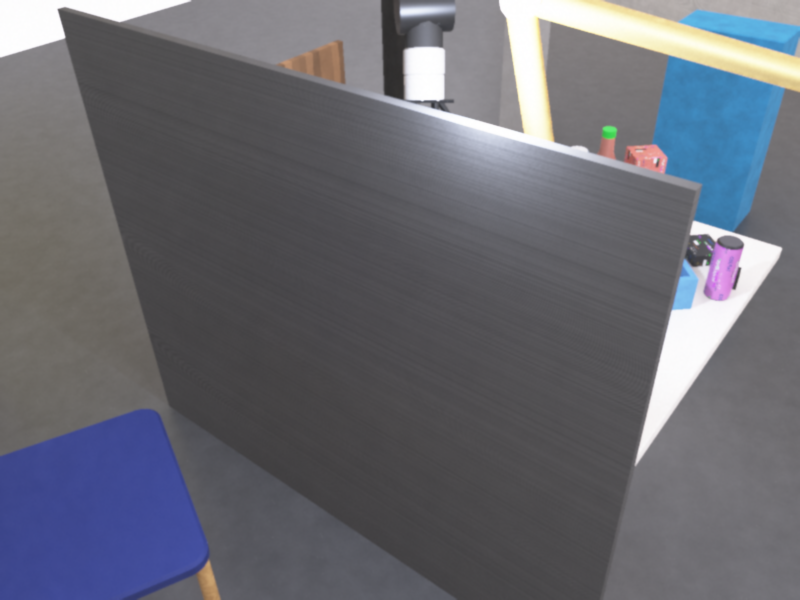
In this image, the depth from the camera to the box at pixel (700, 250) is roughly 5.5 ft.
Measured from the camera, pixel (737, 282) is 5.2 ft away.
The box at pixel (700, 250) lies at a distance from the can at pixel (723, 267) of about 0.5 ft.
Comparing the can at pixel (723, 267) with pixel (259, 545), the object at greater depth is pixel (259, 545).
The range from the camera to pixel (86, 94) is 5.5 ft.
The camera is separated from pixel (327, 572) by 6.0 ft.
